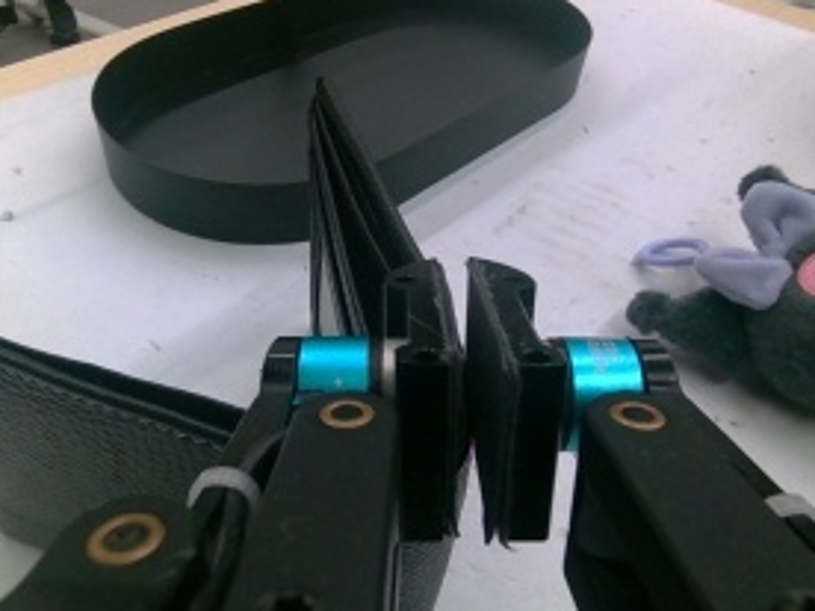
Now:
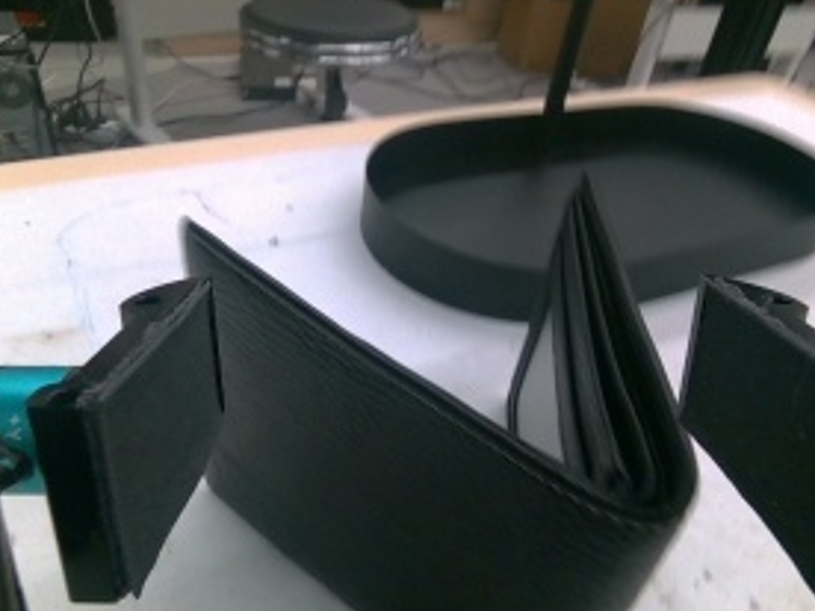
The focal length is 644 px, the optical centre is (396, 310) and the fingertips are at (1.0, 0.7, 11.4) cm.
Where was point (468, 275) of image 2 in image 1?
[238, 206]
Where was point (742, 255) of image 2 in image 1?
[511, 113]
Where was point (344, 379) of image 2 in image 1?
[69, 419]
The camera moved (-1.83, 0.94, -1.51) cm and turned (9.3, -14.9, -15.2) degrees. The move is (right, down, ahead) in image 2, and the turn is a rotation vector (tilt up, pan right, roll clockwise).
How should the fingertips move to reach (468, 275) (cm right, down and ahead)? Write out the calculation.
Match in image 1: (238, 206)
Lens distortion: small
With the camera's turn undone = (238, 206) rotated by (-9.3, 14.9, 15.2) degrees = (426, 298)
Shift in x = 426 - 468 = -42 px
Pixels from centre = 426 - 396 = 30 px
Depth = (focal length · move right - pixels from centre · move ahead) / shift = (644 · (-1.83) - 30 · (-1.51)) / (-42) = (-1178.52 - (-45.3)) / (-42) = -1133.22 / (-42) = 27.0 cm
Right of the camera = (x - centre x) · depth / focal length = (468 - 396) · 27.0 / 644 = 3.0 cm
Down from the camera = (y - centre y) · depth / focal length = (275 - 310) · 27.0 / 644 = -1.5 cm
From the fingertips = (right, down, depth) - fingertips = (3.0, -1.5, 27.0) - (1.0, 0.7, 11.4) = (2.0, -2.2, 15.6) cm
Would the fingertips close on that exact spot? no
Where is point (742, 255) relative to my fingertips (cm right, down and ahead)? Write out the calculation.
Match in image 1: (511, 113)
Lens distortion: small, but the parallax is too slight for a reliable depth
Depth ≈ 31.7 cm
Right of the camera ≈ 17.2 cm
Down from the camera ≈ -2.7 cm
From the fingertips = (right, down, depth) - fingertips = (17.2, -2.7, 31.7) - (1.0, 0.7, 11.4) = (16.2, -3.4, 20.3) cm
Would the fingertips close on that exact spot? no
